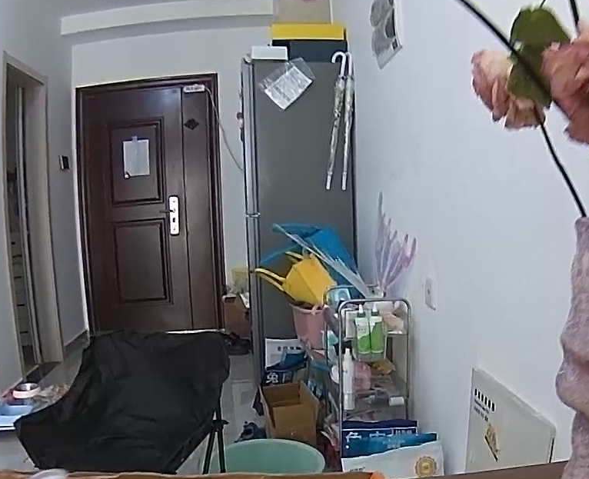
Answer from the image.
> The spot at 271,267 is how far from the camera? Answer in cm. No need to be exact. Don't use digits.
Two hundred seventy-four centimetres.
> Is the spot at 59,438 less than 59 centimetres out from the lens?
No.
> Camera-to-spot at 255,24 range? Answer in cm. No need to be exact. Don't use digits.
Four hundred forty-one centimetres.
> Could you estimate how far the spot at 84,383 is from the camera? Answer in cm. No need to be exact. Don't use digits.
One hundred fifty-six centimetres.
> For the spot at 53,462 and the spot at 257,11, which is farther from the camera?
The spot at 257,11.
